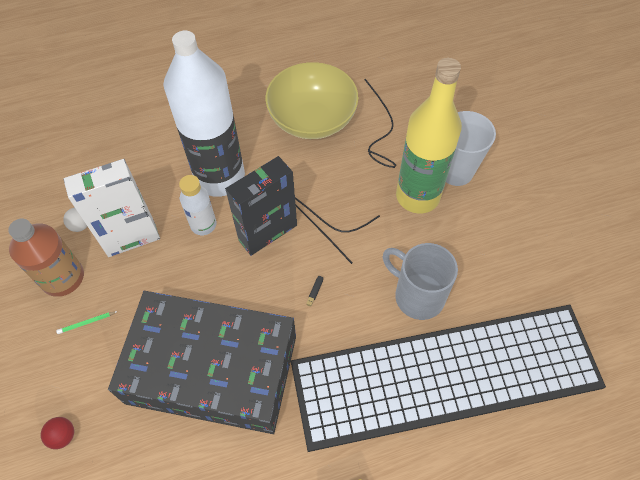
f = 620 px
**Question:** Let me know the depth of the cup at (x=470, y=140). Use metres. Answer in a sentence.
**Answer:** The depth is 1.047 m.

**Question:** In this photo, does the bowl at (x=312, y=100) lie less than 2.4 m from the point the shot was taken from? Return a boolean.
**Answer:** True

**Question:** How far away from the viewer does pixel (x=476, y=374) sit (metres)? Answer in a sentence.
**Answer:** It's roughly 0.891 m from the lens.

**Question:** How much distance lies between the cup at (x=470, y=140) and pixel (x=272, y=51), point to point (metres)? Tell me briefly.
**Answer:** roughly 0.439 m

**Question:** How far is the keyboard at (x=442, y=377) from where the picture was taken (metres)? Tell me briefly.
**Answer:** Looks like 0.889 m.

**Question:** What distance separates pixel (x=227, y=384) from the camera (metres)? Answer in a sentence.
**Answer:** That's 0.822 m.

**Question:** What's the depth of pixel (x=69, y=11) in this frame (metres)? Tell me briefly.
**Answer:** 1.281 m or so.

